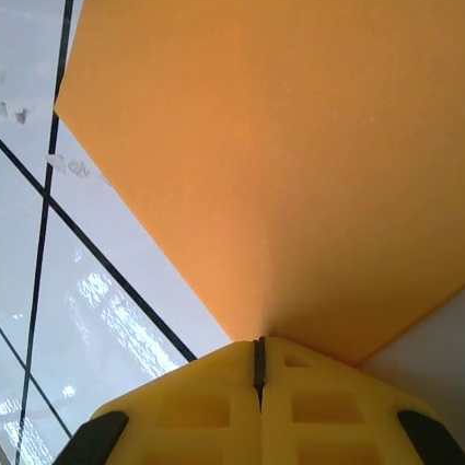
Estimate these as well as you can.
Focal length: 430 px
Operator: does the orange paper at pixel (335,125) fall within 3 cm of gripper tips
Robot: no
